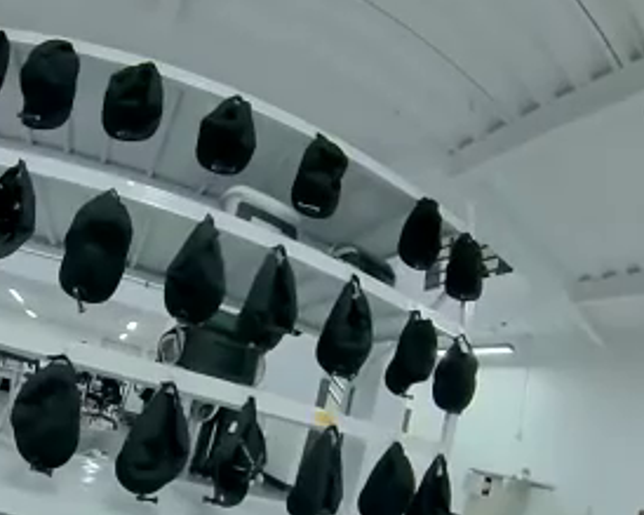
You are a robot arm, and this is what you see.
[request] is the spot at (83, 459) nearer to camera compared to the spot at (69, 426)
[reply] no
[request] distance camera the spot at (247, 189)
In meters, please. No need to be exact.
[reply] About 1.19 m from the camera.
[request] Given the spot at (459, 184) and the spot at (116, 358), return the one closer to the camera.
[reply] The spot at (116, 358) is the nearer one.
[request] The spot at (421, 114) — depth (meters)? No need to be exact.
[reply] Roughly 2.36 m from the viewpoint.
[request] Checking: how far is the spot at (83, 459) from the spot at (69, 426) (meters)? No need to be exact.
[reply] Around 0.60 m.
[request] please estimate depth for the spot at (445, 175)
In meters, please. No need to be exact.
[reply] About 2.61 m.
